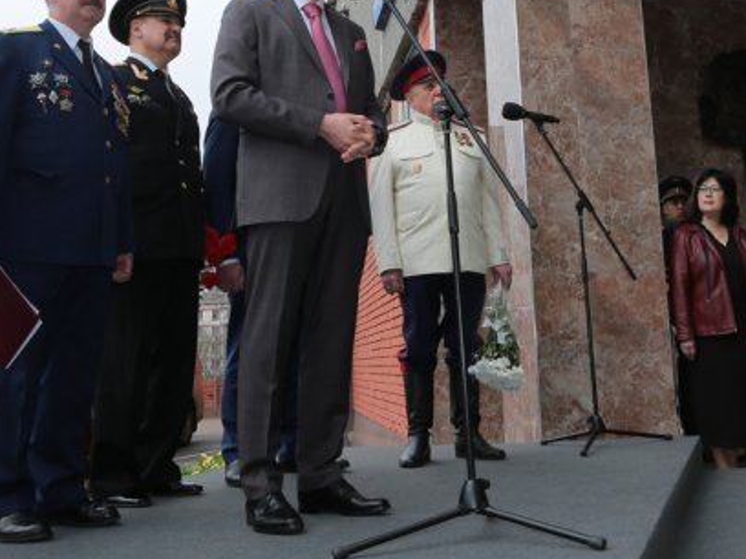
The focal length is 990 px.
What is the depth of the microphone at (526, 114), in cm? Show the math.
Edges: (501, 110), (560, 119)
Actual size across the line of sight ≈ 25.7 cm
Size in the image = √((560 − 501)² + (119 − 110)²) = 60 px
Depth = focal length × actual size / size in the image = 990 × 25.7 / 60 = 424.1 cm
